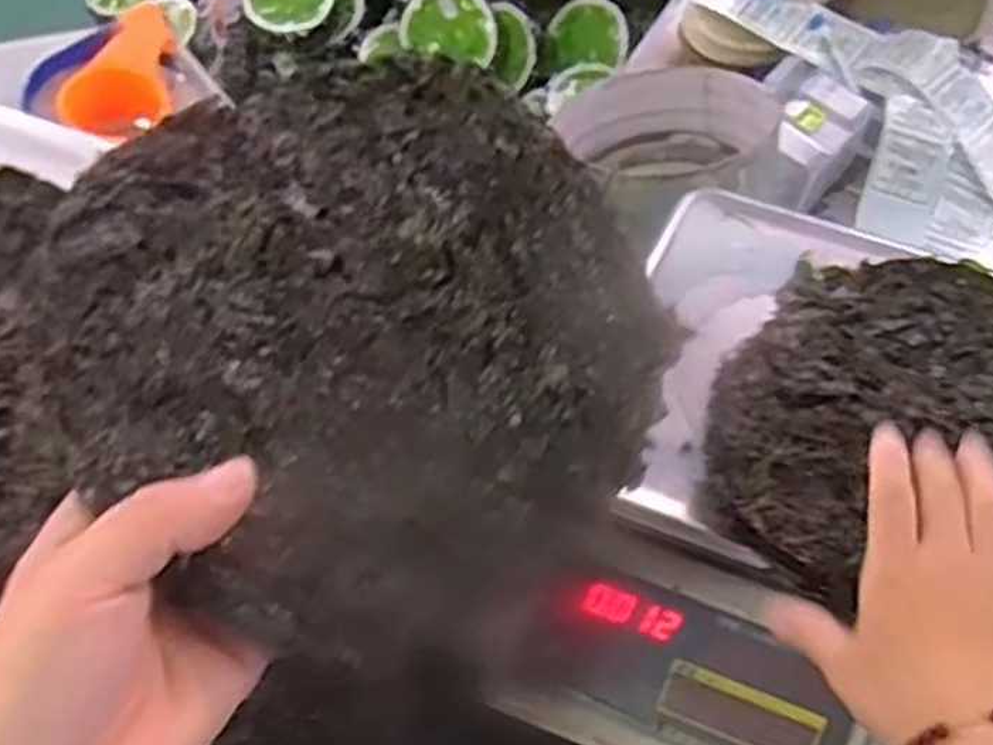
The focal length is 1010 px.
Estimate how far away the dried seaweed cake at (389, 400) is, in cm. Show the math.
Opposite edges: (39, 349), (673, 349)
Actual span ≈ 20.0 cm
Apparent span = 673 - 39 = 634 px
Depth = focal length × actual span / apparent span = 1010 × 20.0 / 634 = 31.9 cm
